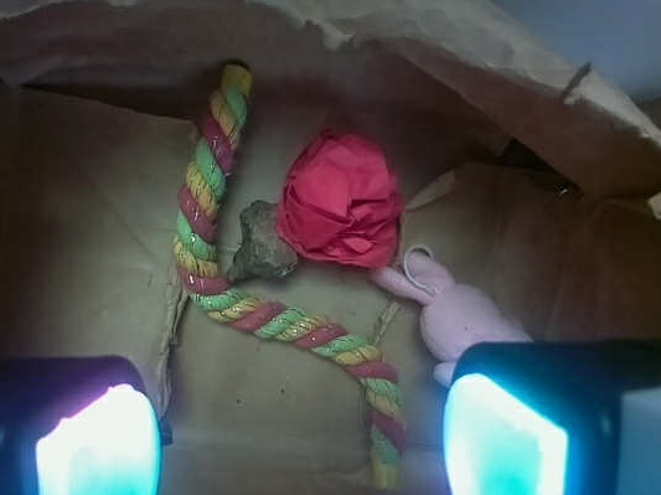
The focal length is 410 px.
Based on this photo, what's the distance between the point at x=341, y=436 and the paper wad at x=341, y=199, in cm? Just the number.
Answer: 13.1
Depth of the box at x=46, y=235 from the viewer, in cm? Just the number.
Answer: 17.7
How far away from the viewer does the plush toy at x=455, y=315 sit, in cm? Just the number.
Answer: 18.4
Along the viewing direction, how far away is the stone at x=263, y=247, in cm? Just the number.
Answer: 17.0
